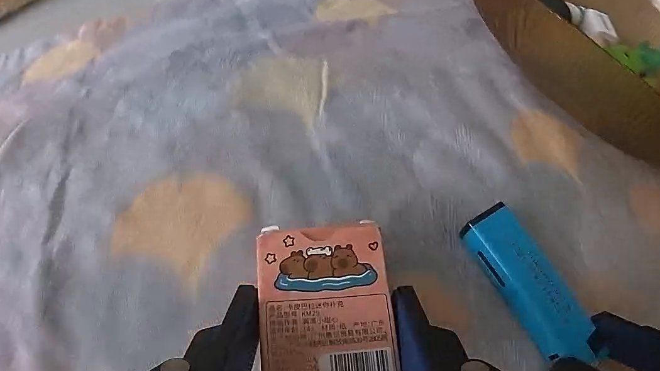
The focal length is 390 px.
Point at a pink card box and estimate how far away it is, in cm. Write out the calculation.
Location: (330, 318)
Edge pixels: (259, 321), (391, 310)
Size in the image = √((391 - 259)² + (321 - 310)²) = 132 px
Real size ≈ 3.6 cm
Distance = focal length · real size / size in the image = 390 · 3.6 / 132 = 10.6 cm
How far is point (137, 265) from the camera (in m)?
0.130
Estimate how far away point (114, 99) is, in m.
0.172
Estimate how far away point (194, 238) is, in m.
0.139
